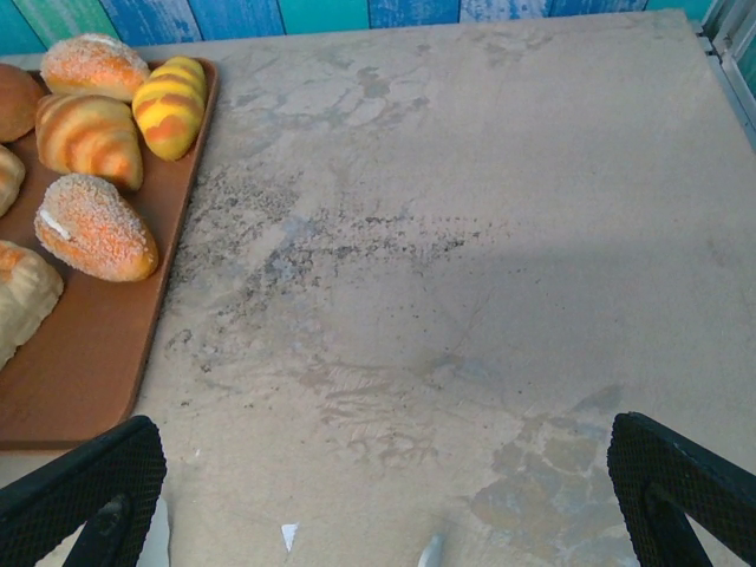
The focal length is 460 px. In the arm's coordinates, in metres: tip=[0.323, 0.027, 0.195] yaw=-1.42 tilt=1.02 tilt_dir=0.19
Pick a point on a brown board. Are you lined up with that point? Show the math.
Brown board: pixel (69, 384)
Spot straight below the gripper: (410, 510)
Error right in the image ≈ -0.229 m
Error up in the image ≈ 0.075 m
Image right, in the arm's axes = (cos(yaw), sin(yaw)) = (cos(-1.42), sin(-1.42)) = (0.150, -0.989)
Image up, in the arm's axes = (-sin(yaw), cos(yaw)) = (0.989, 0.150)
Move = error right * image right + error up * image up = -0.229 * (0.150, -0.989) + 0.075 * (0.989, 0.150) = (0.040, 0.238) m
Target = tip + move = (0.323, 0.027) + (0.040, 0.238) = (0.363, 0.265) m
Distance to move = sqrt(0.040^2 + 0.238^2) = 0.241 m
Lined up (within 0.02 m)? 0.241 >= 0.02, so no
